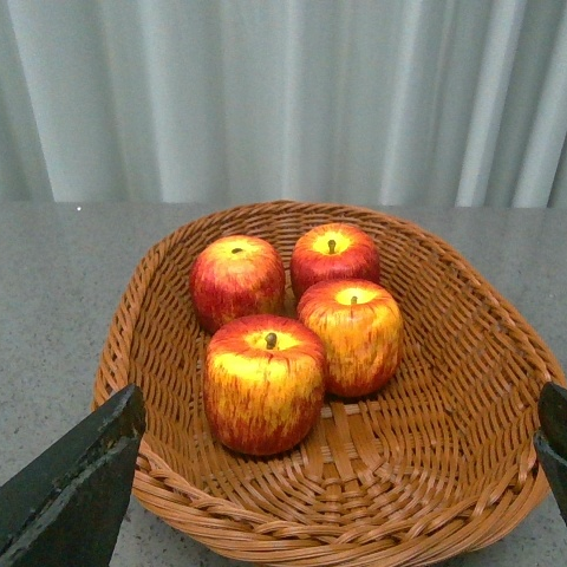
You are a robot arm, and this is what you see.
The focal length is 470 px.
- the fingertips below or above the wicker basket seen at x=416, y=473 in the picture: above
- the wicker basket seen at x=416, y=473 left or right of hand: right
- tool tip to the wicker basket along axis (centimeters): 8.9
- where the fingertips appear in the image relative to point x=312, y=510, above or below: above
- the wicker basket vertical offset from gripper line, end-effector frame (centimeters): down 13.8
